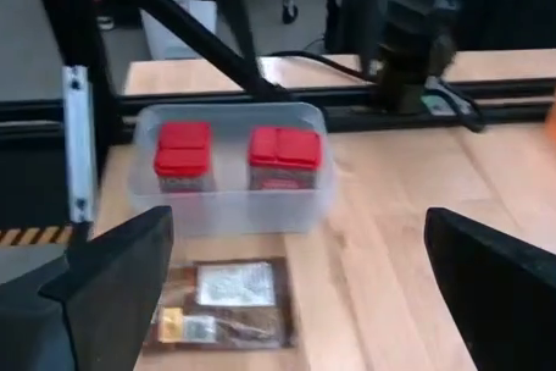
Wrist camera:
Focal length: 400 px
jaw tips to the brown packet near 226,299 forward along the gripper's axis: 0.16 m.
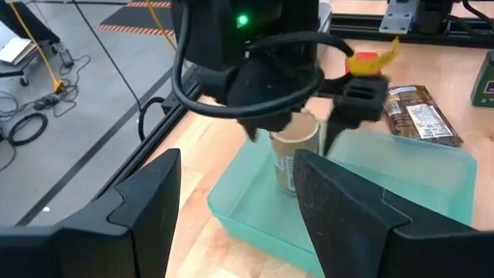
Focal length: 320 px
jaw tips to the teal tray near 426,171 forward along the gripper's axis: 0.25 m.
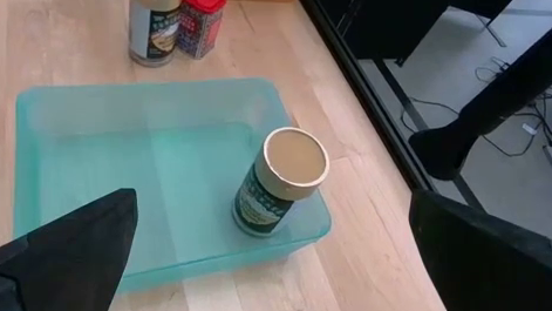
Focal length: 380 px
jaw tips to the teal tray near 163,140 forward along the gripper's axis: 0.30 m.
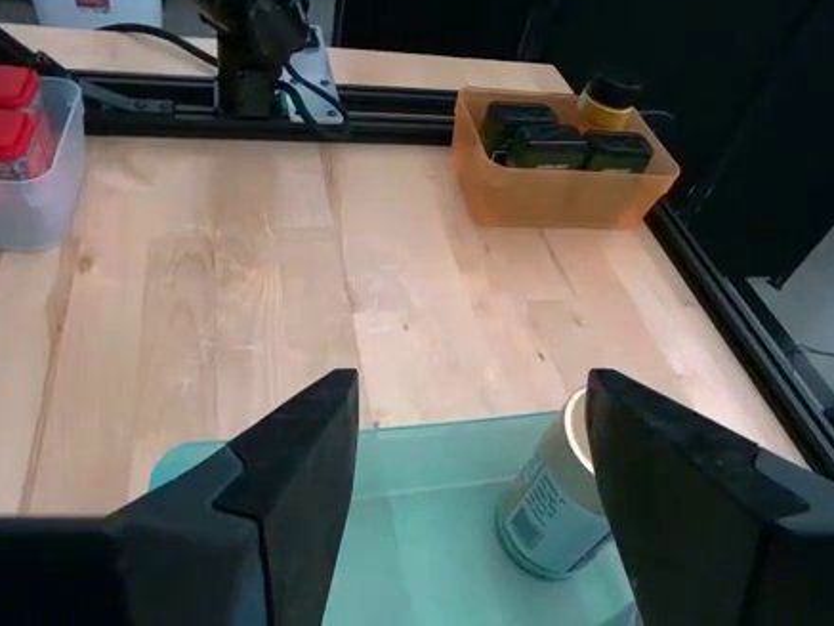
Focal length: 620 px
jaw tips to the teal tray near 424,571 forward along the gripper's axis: 0.16 m.
